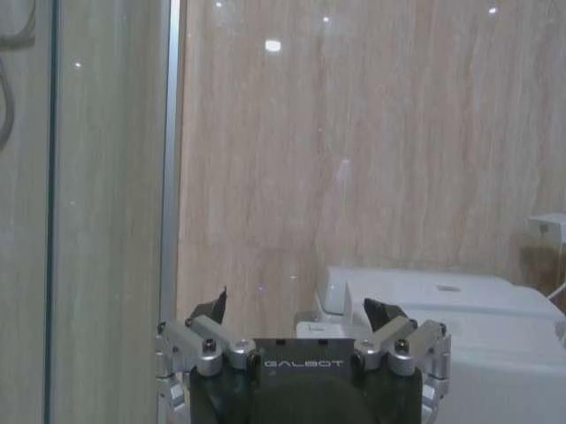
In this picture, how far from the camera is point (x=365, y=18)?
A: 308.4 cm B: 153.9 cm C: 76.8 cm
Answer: C
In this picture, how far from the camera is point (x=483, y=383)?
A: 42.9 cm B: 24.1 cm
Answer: A
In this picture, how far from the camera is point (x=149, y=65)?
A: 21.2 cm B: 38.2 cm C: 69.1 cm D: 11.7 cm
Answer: C
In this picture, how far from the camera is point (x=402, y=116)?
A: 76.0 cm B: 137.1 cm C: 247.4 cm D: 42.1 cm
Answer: A
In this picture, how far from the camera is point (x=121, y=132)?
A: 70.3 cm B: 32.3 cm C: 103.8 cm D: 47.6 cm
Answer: A
